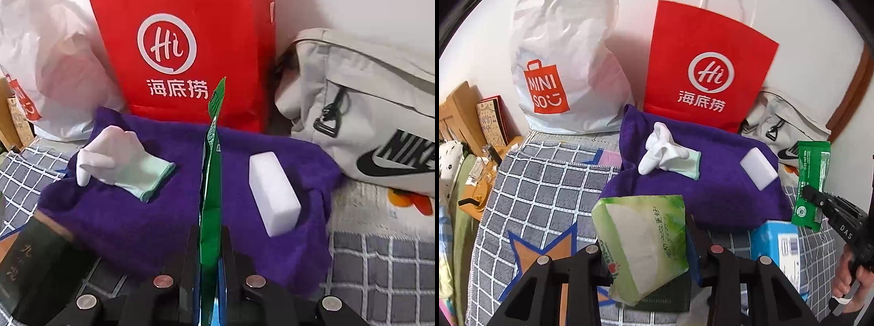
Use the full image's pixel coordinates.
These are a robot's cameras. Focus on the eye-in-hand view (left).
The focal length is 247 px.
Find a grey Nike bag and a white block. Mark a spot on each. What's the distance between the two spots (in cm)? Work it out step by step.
Grey Nike bag: at (396, 114), depth ~ 21.2 cm
White block: at (274, 192), depth ~ 23.7 cm
Gap in the image plane ~ 16.8 cm
Depth gap = 23.7 - 21.2 = 2.5 cm
Straight-line distance = sqrt(gap in the image plane**2 + depth gap**2) = sqrt(16.8**2 + 2.5**2) = 17.0 cm
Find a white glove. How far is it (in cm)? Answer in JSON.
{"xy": [117, 159], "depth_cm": 30.0}
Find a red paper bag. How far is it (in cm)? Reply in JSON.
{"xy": [181, 31], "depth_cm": 25.6}
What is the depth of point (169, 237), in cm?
26.9
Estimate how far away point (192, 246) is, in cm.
9.8
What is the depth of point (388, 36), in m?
0.254
